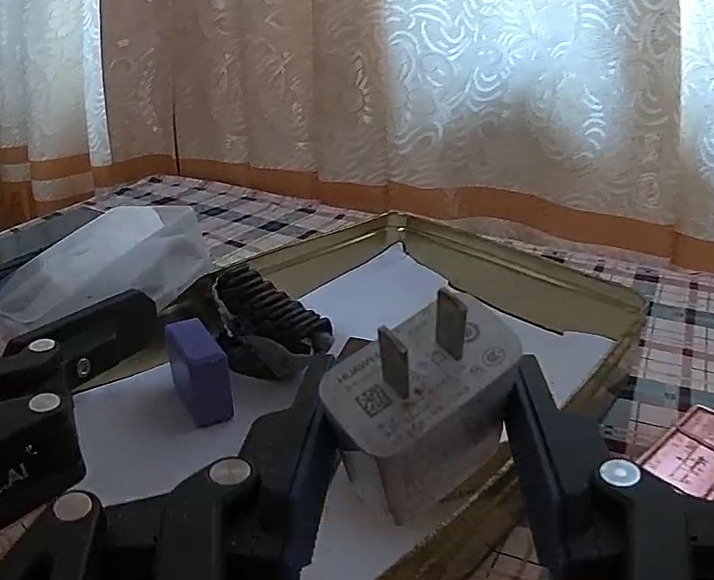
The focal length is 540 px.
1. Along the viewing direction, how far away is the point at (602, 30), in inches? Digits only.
14.2
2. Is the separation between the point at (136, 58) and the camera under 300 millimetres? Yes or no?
No
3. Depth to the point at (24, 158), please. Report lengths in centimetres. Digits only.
81.6
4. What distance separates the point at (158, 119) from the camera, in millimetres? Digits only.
654
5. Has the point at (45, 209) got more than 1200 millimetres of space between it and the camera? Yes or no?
No
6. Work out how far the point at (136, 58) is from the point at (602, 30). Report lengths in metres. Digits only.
0.554
